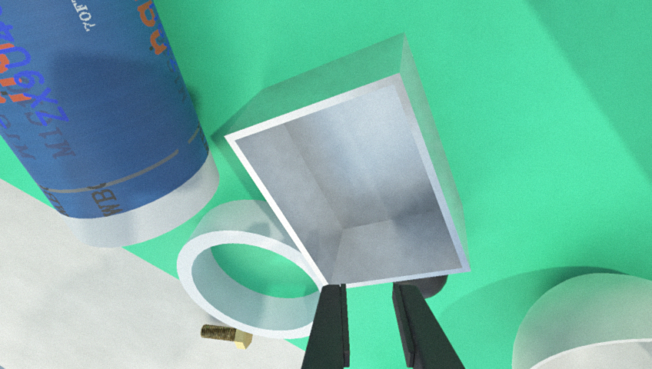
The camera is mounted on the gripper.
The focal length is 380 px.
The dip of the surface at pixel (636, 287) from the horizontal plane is 67 deg.
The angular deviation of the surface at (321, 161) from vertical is 90 deg.
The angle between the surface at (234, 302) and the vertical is 0 deg.
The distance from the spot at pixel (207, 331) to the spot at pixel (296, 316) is 87 mm.
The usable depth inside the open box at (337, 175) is 37 mm.
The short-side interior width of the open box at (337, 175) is 58 mm.
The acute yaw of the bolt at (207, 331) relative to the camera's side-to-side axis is 7 deg.
